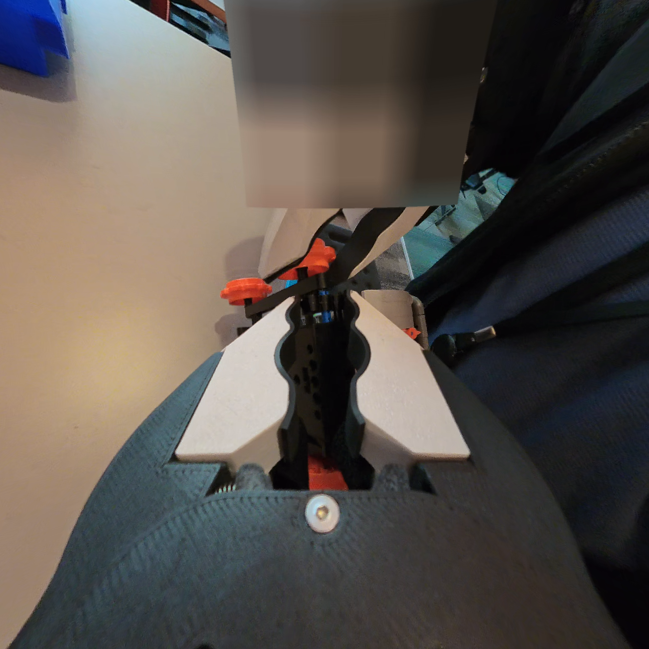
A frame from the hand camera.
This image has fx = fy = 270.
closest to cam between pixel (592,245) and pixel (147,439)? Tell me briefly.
Closer: pixel (147,439)
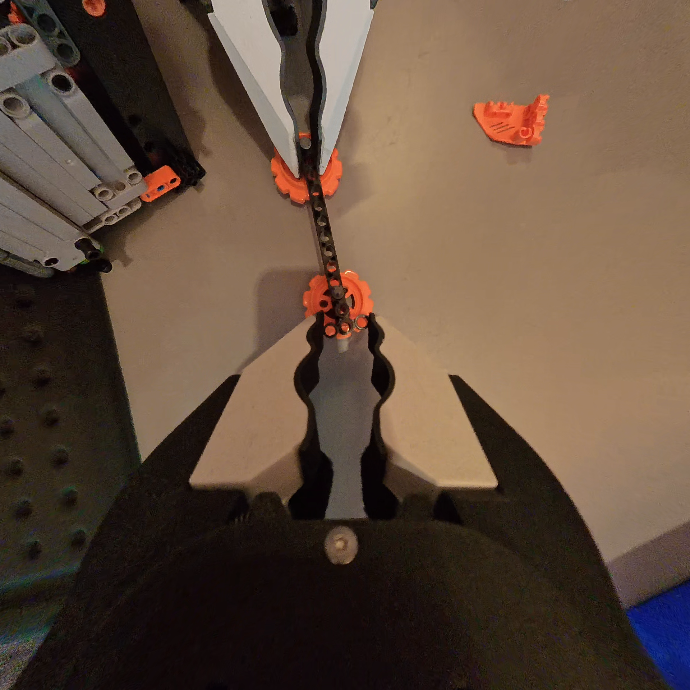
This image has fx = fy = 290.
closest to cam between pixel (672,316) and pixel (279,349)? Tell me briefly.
Closer: pixel (279,349)
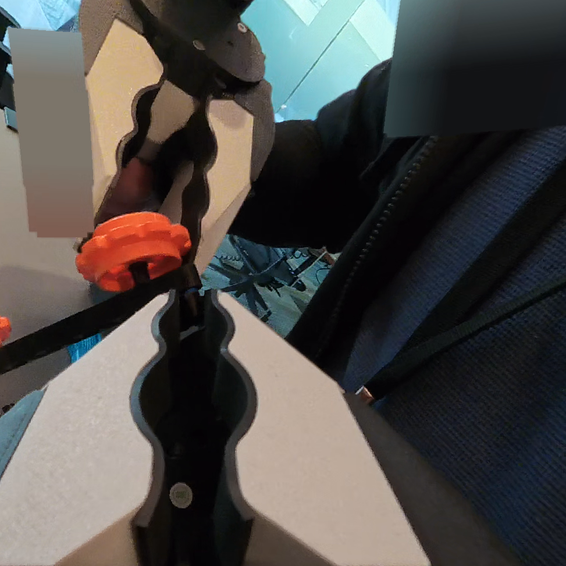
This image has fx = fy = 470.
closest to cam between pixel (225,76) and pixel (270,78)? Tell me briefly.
Closer: pixel (225,76)
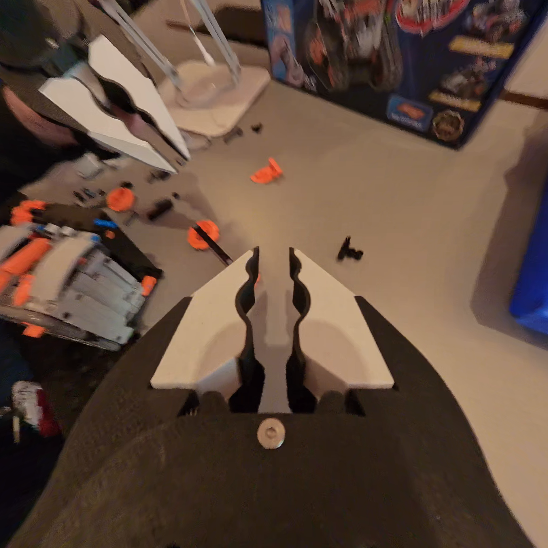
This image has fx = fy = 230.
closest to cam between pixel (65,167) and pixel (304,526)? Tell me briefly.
Closer: pixel (304,526)
